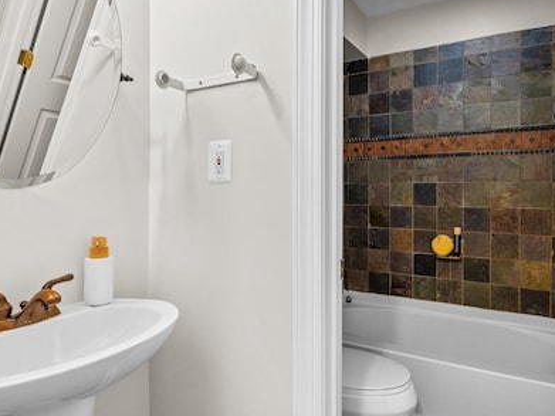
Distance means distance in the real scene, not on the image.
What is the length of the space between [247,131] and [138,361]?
64cm

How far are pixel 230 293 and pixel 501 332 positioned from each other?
5.95 feet

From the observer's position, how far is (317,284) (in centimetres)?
109

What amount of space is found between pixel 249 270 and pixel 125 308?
0.34 meters

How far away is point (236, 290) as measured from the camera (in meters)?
1.23

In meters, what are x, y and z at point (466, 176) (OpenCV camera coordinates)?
(1.13, -0.19, 2.50)

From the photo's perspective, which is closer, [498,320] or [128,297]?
[128,297]

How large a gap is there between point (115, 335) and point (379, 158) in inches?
83.0

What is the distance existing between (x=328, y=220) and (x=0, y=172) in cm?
84

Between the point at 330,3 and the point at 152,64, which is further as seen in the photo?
the point at 152,64

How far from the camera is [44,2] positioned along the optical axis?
114 cm

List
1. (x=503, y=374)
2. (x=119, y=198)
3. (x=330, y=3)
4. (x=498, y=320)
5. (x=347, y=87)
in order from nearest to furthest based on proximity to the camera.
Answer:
(x=330, y=3) < (x=119, y=198) < (x=503, y=374) < (x=498, y=320) < (x=347, y=87)

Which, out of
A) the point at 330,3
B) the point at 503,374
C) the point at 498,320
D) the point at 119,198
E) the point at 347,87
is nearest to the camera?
the point at 330,3

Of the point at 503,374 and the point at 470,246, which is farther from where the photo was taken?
the point at 470,246

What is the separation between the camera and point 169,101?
4.41 ft

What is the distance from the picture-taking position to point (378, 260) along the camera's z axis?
9.24 ft

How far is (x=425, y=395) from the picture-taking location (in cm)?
198

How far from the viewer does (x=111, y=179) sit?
1.30m

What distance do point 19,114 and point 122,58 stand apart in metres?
0.35

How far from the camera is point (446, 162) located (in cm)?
255

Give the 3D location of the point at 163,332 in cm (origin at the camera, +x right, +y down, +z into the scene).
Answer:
(-25, 28, 97)

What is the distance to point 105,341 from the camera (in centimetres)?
112

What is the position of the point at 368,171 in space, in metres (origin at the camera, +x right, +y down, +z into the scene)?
(0.62, -0.25, 2.85)
